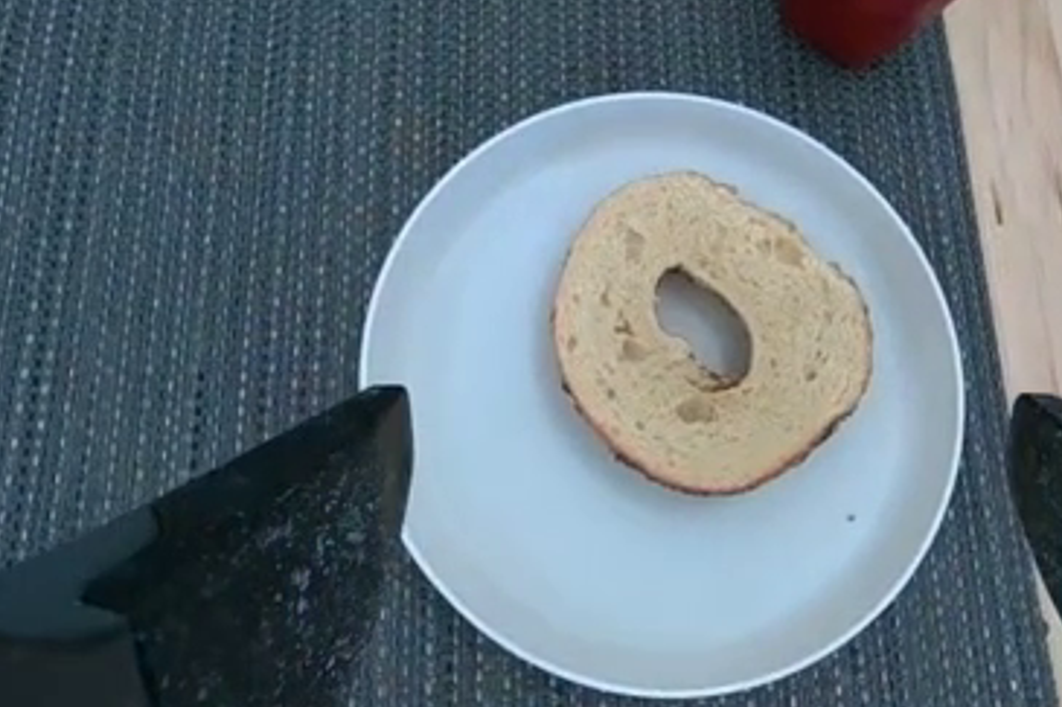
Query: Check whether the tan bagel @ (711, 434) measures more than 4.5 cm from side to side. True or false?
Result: True
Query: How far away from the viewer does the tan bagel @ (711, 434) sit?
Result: 28.8 cm
